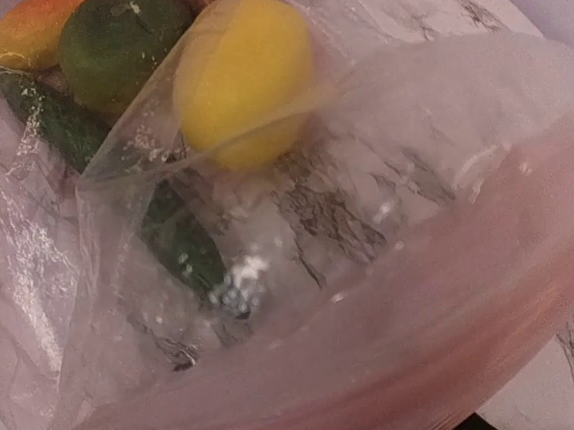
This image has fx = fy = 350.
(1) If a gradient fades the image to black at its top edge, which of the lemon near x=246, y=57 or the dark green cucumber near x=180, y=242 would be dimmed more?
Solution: the lemon
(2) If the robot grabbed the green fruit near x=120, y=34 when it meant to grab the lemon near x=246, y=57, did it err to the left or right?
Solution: left
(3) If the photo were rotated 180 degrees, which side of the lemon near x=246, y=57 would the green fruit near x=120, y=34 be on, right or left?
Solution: right
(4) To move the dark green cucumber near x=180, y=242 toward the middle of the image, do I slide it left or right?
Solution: right
